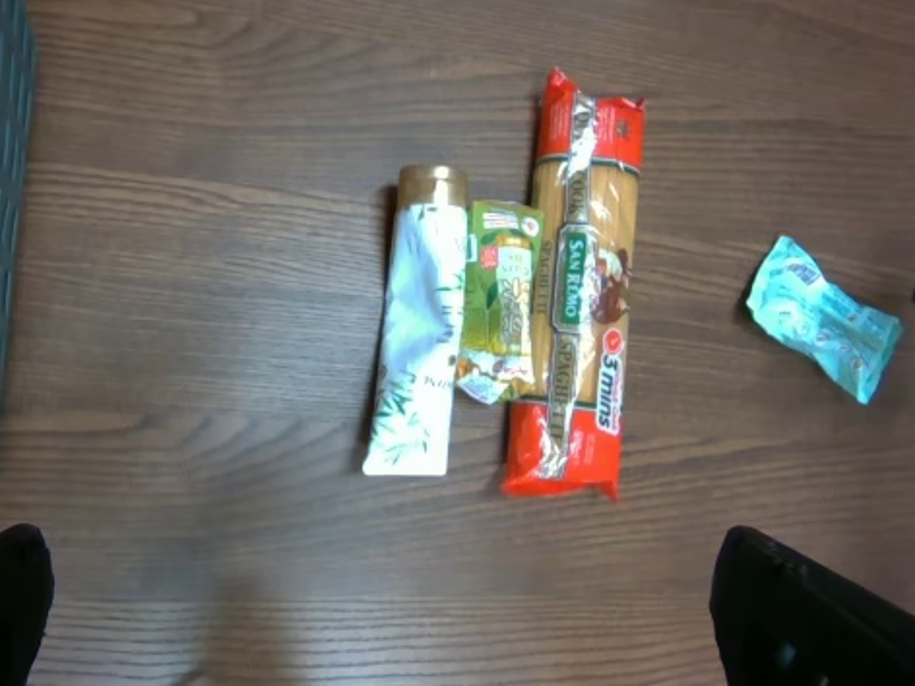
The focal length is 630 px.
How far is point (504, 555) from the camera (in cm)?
46.3
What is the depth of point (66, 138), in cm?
42.1
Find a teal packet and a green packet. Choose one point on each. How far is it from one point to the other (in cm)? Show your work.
Teal packet: at (805, 311), depth ~ 50.6 cm
Green packet: at (495, 376), depth ~ 42.8 cm
Gap in the image plane ~ 27.3 cm
Depth gap = 50.6 - 42.8 = 7.8 cm
Distance = sqrt(gap in the image plane**2 + depth gap**2) = sqrt(27.3**2 + 7.8**2) = 28.4 cm
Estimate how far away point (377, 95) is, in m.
0.47
